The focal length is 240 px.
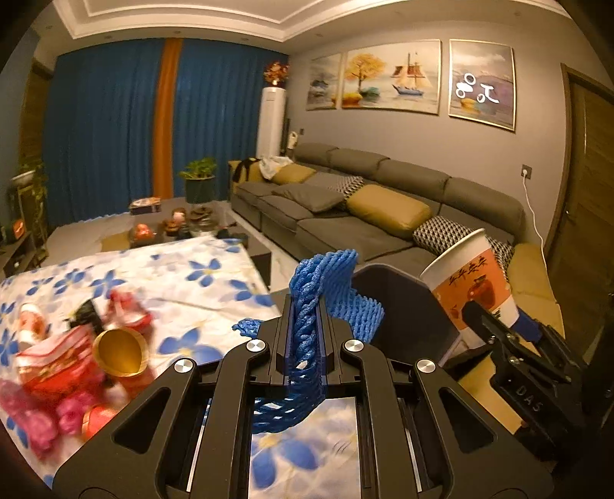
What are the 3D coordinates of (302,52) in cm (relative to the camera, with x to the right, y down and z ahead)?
(-2.2, -283.3, 258.4)

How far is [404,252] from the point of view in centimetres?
129.8

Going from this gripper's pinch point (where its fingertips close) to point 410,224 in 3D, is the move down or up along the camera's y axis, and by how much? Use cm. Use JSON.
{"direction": "up", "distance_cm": 16.5}

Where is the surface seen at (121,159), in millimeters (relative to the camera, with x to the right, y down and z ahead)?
(-2282, -1063, 2121)

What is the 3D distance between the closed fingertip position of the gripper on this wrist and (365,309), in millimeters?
37

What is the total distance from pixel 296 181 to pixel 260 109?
5.241ft

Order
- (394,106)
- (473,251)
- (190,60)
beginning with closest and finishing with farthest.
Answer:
(473,251), (394,106), (190,60)

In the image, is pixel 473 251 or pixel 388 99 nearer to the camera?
pixel 473 251

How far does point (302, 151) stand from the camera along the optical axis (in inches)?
108.01

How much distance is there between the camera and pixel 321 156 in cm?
244.5

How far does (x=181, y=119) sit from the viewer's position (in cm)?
239.7

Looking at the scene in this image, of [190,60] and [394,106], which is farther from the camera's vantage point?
[190,60]

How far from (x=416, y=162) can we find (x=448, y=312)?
1.993m

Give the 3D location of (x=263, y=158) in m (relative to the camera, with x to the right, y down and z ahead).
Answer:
(-0.490, -1.048, 2.691)

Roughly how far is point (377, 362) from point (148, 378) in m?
0.238

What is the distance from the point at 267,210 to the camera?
195.2 centimetres

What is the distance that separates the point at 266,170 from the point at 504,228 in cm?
239.3

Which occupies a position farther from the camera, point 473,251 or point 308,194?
point 308,194

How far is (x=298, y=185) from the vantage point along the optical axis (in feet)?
6.804

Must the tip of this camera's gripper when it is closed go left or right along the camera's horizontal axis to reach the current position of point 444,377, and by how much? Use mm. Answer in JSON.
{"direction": "right", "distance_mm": 44}

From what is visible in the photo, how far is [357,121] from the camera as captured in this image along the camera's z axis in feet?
7.195

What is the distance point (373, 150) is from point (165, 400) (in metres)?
2.404

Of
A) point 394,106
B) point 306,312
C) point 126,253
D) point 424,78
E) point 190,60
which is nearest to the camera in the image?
point 306,312

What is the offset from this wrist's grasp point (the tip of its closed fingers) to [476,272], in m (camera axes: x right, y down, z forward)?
(0.125, -0.014, 0.004)

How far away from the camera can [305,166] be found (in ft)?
8.795

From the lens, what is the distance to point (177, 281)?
419mm

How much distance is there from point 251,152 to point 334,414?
343.9cm
